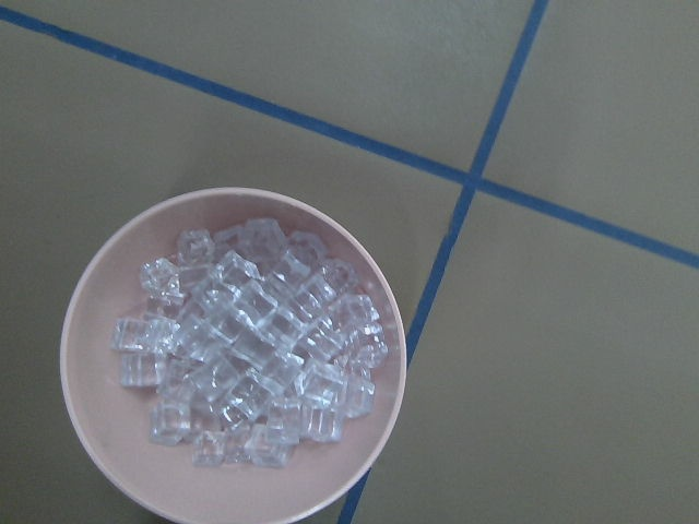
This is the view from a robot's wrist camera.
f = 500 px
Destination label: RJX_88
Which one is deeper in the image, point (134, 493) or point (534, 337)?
point (534, 337)
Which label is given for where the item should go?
The item should go to the label RJX_88.
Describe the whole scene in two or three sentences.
A round, pale pink bowl holds a pile of small, clear, cube-like pieces. It sits on a greyish-beige surface crossed by blue lines, seen from above.
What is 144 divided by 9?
144 divided by 9 is 16.
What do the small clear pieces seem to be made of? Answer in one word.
Plastic
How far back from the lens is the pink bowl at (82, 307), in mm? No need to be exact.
300
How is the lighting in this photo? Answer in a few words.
Dim and somewhat uneven.
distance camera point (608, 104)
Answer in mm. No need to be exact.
381
